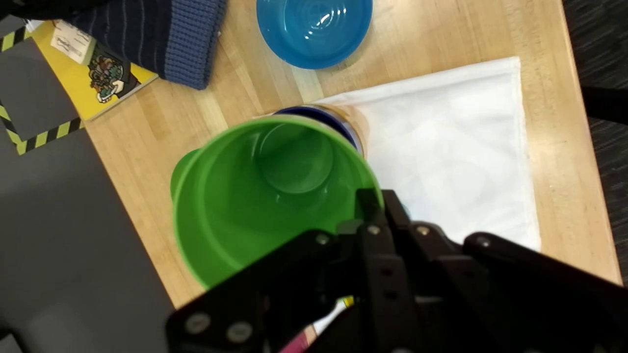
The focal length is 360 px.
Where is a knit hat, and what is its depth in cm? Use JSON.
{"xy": [191, 44], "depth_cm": 41.6}
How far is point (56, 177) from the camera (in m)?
1.804
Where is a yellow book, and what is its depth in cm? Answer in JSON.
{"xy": [63, 64], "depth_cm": 48.8}
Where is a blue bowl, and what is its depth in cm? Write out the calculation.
Position in the image: (314, 34)
Edges: (261, 34), (366, 34)
Span in the image = 366 - 261 = 105 px
True span: about 11.6 cm
Depth = focal length * true span / span in the image = 360 * 11.6 / 105 = 39.8 cm
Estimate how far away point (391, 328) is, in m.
0.074
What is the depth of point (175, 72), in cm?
43.3
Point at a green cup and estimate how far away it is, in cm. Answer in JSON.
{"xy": [274, 206], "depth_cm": 26.2}
